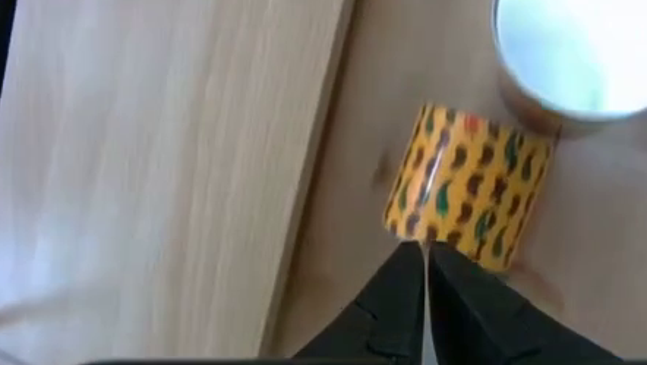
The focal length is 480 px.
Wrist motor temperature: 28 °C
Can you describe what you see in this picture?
My black gripper is near a yellow cylinder with a dark and green pattern, with a pale, shiny-topped round object beside it and a light wood-grained panel on the left.
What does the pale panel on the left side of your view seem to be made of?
It seems to be made of wood.
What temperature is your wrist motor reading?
28 °C
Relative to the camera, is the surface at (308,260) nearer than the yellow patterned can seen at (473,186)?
No.
